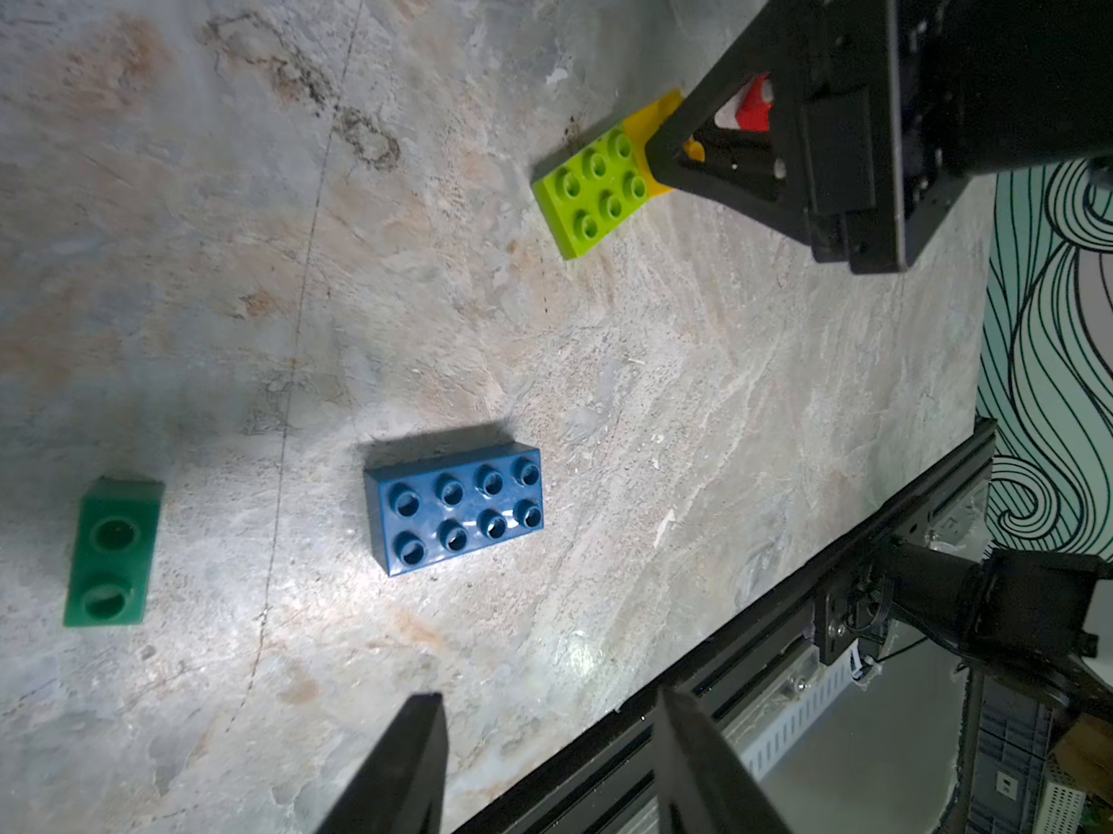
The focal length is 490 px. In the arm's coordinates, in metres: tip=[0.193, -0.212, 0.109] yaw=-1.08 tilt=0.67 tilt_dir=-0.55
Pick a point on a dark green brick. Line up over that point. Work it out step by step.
Dark green brick: pixel (120, 509)
Going straight down, the gripper lands at: (410, 569)
Offset right in the picture ≈ -0.071 m
Offset up in the picture ≈ 0.031 m
Picture right, in the arm's axes = (cos(yaw), sin(yaw)) = (cos(-1.08), sin(-1.08)) = (0.471, -0.882)
Picture up, in the arm's axes = (-sin(yaw), cos(yaw)) = (0.882, 0.471)
Move = offset right · picture right + offset up · picture up = -0.071 · (0.471, -0.882) + 0.031 · (0.882, 0.471) = (-0.006, 0.077) m
Goal = tip + move = (0.193, -0.212) + (-0.006, 0.077) = (0.187, -0.135) m
Length of the move = √((-0.006)² + 0.077²) = 0.077 m
Lined up before the move (within 0.02 m)? 0.077 ≥ 0.02, so no
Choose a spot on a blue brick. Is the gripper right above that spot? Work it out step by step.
Blue brick: pixel (448, 506)
Going straight down, the gripper lands at: (410, 569)
Offset right in the picture ≈ 0.014 m
Offset up in the picture ≈ 0.018 m
Picture right, in the arm's axes = (cos(yaw), sin(yaw)) = (cos(-1.08), sin(-1.08)) = (0.471, -0.882)
Picture up, in the arm's axes = (-sin(yaw), cos(yaw)) = (0.882, 0.471)
Move = offset right · picture right + offset up · picture up = 0.014 · (0.471, -0.882) + 0.018 · (0.882, 0.471) = (0.022, -0.004) m
Goal = tip + move = (0.193, -0.212) + (0.022, -0.004) = (0.215, -0.216) m
Length of the move = √(0.022² + (-0.004)²) = 0.022 m
Lined up (within 0.02 m)? 0.022 ≥ 0.02, so no
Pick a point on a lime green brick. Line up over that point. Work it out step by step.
Lime green brick: pixel (591, 193)
Going straight down, the gripper lands at: (410, 569)
Offset right in the picture ≈ 0.084 m
Offset up in the picture ≈ 0.127 m
Picture right, in the arm's axes = (cos(yaw), sin(yaw)) = (cos(-1.08), sin(-1.08)) = (0.471, -0.882)
Picture up, in the arm's axes = (-sin(yaw), cos(yaw)) = (0.882, 0.471)
Move = offset right · picture right + offset up · picture up = 0.084 · (0.471, -0.882) + 0.127 · (0.882, 0.471) = (0.152, -0.014) m
Goal = tip + move = (0.193, -0.212) + (0.152, -0.014) = (0.345, -0.226) m
Length of the move = √(0.152² + (-0.014)²) = 0.153 m
Lined up before the move (within 0.02 m)? 0.153 ≥ 0.02, so no
